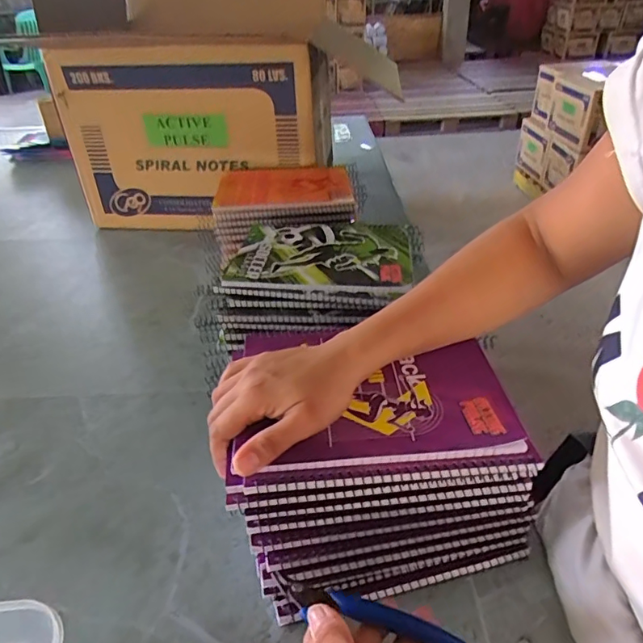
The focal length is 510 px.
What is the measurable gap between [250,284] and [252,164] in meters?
0.392

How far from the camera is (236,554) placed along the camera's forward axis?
1.319 ft

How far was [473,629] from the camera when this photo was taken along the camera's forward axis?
35.3 cm

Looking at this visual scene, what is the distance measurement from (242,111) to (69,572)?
63.0 cm

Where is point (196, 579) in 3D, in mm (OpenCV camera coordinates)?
(-96, 198, 388)

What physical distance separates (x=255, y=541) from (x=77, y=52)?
0.758 metres

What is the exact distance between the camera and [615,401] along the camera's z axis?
254 mm

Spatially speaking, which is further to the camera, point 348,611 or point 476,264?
point 476,264

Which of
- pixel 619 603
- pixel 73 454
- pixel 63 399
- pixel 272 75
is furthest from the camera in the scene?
pixel 272 75

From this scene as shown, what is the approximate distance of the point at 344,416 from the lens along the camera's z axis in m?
0.361

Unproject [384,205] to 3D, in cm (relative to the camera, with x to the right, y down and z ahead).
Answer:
(14.0, -26.0, 113.2)

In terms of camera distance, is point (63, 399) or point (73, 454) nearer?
point (73, 454)

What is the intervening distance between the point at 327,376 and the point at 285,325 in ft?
0.606

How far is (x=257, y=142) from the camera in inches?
31.99

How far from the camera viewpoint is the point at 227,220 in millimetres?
700

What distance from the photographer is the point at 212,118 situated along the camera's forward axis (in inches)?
31.74

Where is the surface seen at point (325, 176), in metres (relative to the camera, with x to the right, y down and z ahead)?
(0.007, -0.229, 0.799)

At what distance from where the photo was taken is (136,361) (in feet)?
1.991

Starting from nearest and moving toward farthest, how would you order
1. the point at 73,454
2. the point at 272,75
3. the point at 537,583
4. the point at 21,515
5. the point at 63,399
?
1. the point at 537,583
2. the point at 21,515
3. the point at 73,454
4. the point at 63,399
5. the point at 272,75

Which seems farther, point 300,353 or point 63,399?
point 63,399

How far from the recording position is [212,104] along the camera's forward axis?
79.5cm

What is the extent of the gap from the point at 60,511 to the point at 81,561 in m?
0.059

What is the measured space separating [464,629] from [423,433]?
0.141 meters
